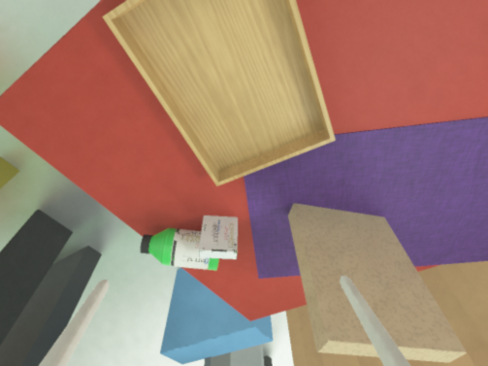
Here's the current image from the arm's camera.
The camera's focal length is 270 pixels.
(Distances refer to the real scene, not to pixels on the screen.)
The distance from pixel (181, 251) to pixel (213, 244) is 5.7 centimetres.
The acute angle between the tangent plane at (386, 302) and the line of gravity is 0 deg.
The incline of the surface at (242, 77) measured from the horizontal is 0 deg.
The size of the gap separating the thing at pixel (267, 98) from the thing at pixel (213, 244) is 8.5 centimetres.
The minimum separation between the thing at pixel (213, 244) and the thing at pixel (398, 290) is 8.2 centimetres.
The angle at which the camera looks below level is 52 deg.
